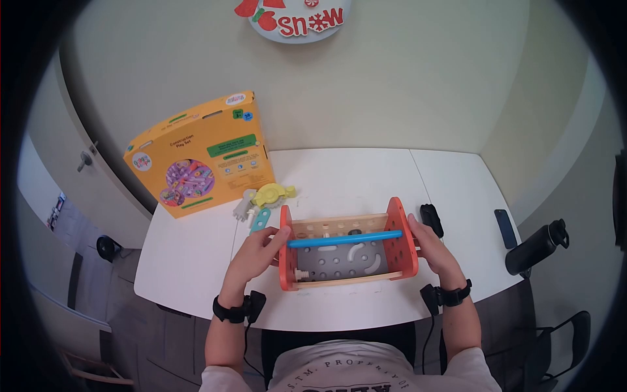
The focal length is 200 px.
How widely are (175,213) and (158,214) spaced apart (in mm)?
116

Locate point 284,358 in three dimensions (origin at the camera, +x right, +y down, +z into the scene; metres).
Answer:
(-0.109, 0.443, 0.426)

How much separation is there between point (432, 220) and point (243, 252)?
0.517 m

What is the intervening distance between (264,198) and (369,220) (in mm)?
304

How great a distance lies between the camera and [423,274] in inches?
17.75

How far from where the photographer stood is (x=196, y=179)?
1.616 ft

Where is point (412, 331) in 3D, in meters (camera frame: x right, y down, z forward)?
(0.309, 0.455, 0.535)

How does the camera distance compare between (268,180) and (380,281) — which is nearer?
(380,281)

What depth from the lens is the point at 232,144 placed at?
0.458 m

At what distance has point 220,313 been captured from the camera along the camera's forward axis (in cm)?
28.8

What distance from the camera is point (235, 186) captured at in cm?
57.6

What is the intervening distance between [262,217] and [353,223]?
271mm

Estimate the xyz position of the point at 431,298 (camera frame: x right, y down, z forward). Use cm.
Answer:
(22.3, 20.3, 33.6)

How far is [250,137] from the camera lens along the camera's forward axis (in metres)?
0.462

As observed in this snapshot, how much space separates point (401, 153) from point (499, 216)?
19.07 inches

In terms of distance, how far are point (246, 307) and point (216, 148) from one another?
1.256ft

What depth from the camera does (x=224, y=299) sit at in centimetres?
29.3

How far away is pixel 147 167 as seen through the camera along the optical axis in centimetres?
38.6

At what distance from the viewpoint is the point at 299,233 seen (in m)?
0.479
